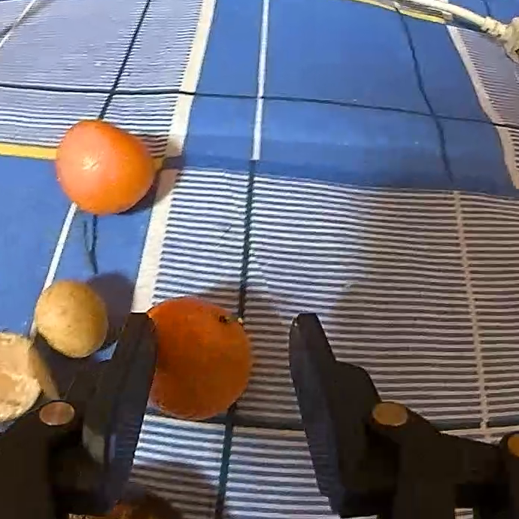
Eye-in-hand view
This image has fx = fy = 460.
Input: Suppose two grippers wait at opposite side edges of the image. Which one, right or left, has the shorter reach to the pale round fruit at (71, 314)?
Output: Left
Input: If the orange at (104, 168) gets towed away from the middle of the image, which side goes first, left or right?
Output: Left
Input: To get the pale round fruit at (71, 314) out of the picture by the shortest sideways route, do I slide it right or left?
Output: Left
